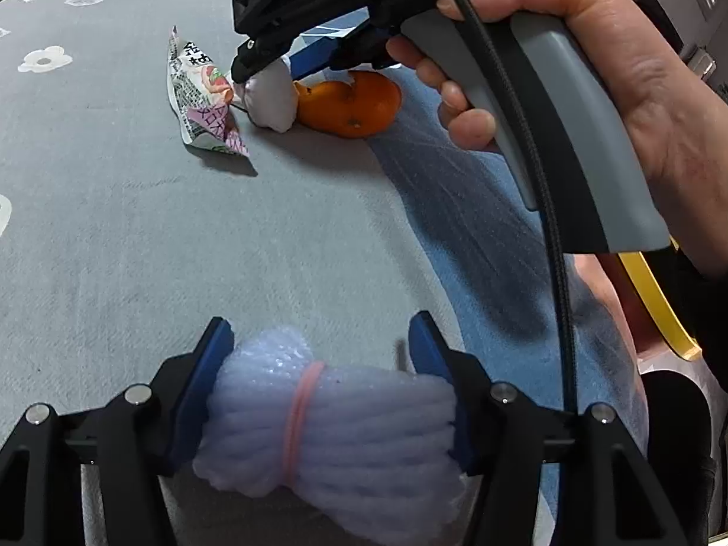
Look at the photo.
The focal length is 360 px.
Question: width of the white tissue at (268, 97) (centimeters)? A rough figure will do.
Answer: 3 cm

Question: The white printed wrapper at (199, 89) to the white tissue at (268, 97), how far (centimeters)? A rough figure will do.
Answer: 4 cm

